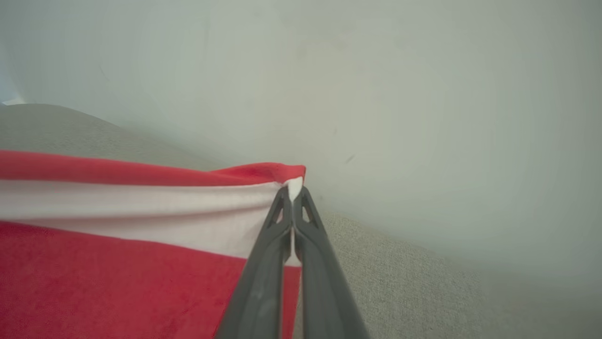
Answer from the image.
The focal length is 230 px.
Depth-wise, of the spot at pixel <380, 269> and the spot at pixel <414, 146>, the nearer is the spot at pixel <380, 269>.
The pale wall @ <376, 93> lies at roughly 0.324 m from the camera.
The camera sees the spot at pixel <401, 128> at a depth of 0.331 m.
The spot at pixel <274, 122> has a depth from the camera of 0.406 m.
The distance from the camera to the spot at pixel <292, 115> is 0.388 m.
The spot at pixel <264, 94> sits 0.391 m from the camera.
